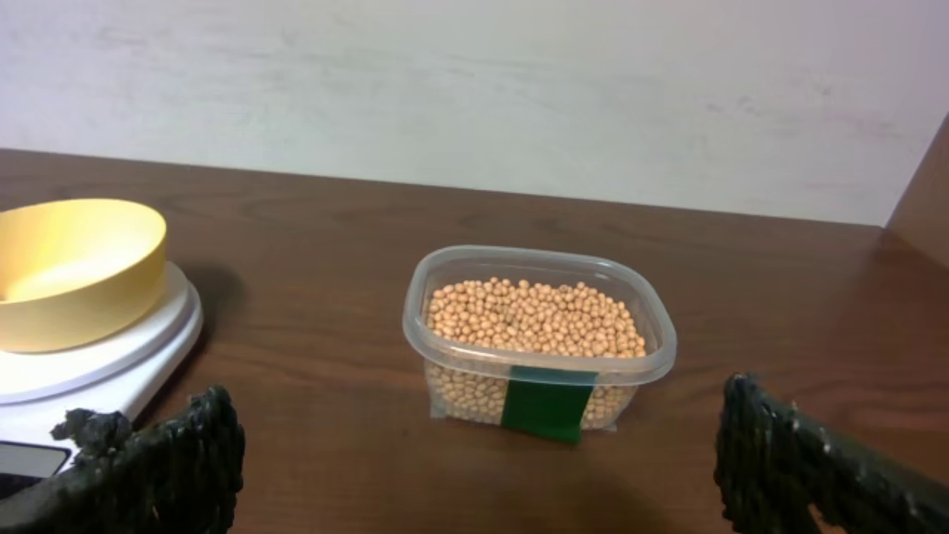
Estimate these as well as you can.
Question: The white scale at 104,377 remains still. In the picture, must the pale-yellow bowl at 80,245 travel down or up to get to it?
Options: down | up
Answer: down

Question: Is the pale-yellow bowl at 80,245 left or right of the fingertips from this viewpoint?
Options: right | left
Answer: left

Question: So in this frame, is the white scale at 104,377 off to the right or the left of the gripper?
Options: right | left
Answer: left

